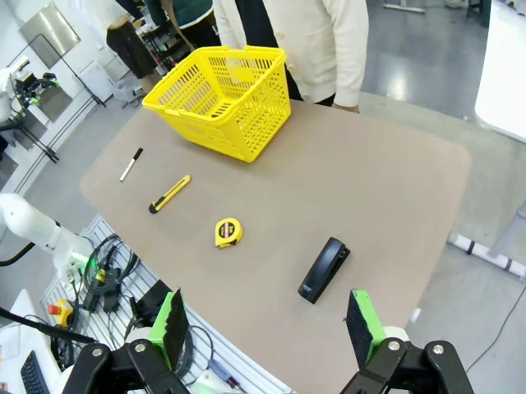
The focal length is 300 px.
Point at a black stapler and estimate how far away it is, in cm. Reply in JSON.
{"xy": [334, 252], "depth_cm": 48.9}
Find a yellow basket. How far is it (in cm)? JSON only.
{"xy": [223, 98], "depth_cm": 90.8}
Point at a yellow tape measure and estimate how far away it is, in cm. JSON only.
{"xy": [228, 230], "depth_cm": 63.2}
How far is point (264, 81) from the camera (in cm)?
59.9
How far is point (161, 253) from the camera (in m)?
0.69
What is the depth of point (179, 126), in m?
0.77
